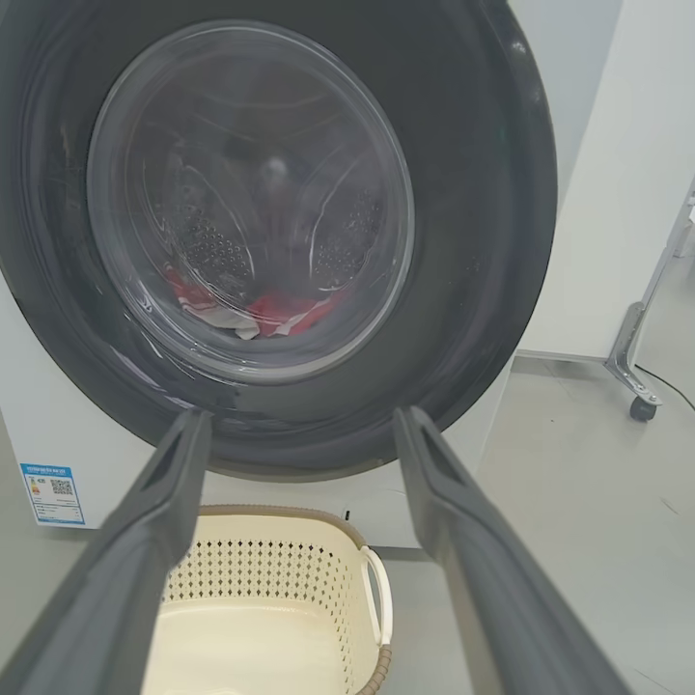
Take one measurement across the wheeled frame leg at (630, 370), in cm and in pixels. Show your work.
Real span ≈ 22.5 cm
Edge pixels: (623, 321), (638, 420)
Apparent span = √((638 - 623)² + (420 - 321)²) = 100 px
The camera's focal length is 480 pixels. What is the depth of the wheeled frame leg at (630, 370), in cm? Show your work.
Distance = focal length × real span / apparent span = 480 × 22.5 / 100 = 108.0 cm
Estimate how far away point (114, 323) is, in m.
0.455
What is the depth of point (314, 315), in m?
0.496
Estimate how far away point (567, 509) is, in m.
0.746
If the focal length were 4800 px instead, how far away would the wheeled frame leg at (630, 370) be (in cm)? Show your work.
Distance = focal length × real span / apparent span = 4800 × 22.5 / 100 = 1080.0 cm
